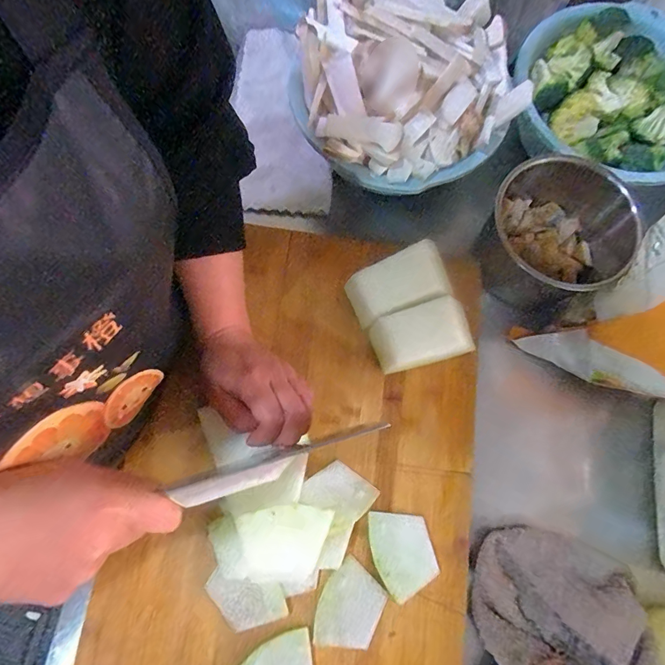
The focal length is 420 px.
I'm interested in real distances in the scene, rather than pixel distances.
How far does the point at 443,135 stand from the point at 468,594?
416mm

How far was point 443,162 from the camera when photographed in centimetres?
39.0

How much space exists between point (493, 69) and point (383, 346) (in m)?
0.29

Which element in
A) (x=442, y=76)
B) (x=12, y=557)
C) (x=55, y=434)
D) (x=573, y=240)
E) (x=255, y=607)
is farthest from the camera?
(x=573, y=240)

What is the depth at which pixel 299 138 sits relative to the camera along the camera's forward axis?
1.549ft

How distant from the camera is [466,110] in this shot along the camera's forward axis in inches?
15.18

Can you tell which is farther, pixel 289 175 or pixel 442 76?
pixel 289 175

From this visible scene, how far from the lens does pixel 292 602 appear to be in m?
0.35

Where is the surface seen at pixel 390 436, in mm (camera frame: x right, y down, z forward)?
(55, 97, 394)

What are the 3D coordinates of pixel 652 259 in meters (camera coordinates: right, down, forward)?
(0.255, -0.058, 0.335)

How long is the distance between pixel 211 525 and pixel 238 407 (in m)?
0.12

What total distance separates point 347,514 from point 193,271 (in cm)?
23.8

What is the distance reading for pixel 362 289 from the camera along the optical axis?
378 millimetres

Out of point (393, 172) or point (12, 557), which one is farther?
point (393, 172)

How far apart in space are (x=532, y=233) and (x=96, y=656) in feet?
1.82

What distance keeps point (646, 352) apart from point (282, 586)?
1.207 feet

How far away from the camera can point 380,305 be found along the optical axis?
0.37 m

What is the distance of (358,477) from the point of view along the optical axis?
380 millimetres

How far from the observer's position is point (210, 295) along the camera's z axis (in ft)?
1.12

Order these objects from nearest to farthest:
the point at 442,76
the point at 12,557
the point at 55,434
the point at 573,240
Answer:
1. the point at 12,557
2. the point at 55,434
3. the point at 442,76
4. the point at 573,240

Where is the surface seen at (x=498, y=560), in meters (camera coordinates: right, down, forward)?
(0.148, 0.203, 0.375)

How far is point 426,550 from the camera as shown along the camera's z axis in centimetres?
36.4

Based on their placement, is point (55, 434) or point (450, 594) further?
point (450, 594)
